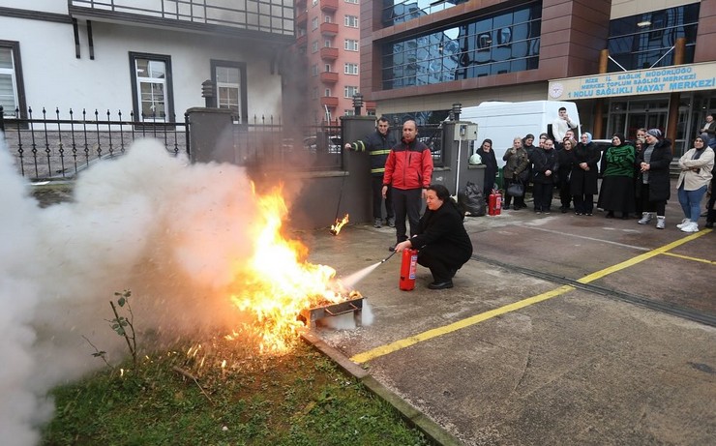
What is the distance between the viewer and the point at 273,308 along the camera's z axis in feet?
14.1

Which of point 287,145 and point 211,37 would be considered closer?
point 287,145

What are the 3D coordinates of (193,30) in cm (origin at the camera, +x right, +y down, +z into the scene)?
(-416, -489, 1138)

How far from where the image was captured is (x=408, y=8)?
2872 cm

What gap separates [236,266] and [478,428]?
8.29ft

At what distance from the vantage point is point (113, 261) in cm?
344

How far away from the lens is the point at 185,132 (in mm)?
7492

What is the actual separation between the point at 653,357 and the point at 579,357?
0.63 metres

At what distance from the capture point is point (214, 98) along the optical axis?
25.0 feet

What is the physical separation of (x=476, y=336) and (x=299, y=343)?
5.34 ft

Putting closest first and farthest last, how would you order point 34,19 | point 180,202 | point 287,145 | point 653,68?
point 180,202 → point 287,145 → point 34,19 → point 653,68

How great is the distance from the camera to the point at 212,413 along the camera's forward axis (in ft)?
9.74

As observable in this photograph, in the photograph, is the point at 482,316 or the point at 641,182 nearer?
the point at 482,316

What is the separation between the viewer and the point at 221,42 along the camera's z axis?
34.3ft

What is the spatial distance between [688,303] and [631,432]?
3015mm

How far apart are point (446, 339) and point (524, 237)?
493 centimetres

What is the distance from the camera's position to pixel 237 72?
11.3 metres

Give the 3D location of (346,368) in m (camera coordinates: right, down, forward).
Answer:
(-0.09, 1.13, 3.48)

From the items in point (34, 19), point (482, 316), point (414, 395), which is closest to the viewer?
point (414, 395)

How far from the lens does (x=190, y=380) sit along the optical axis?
10.8 ft

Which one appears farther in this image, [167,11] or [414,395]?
[167,11]

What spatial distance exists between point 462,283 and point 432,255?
2.02 ft

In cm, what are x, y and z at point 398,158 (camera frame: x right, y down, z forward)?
(64, -103, 715)
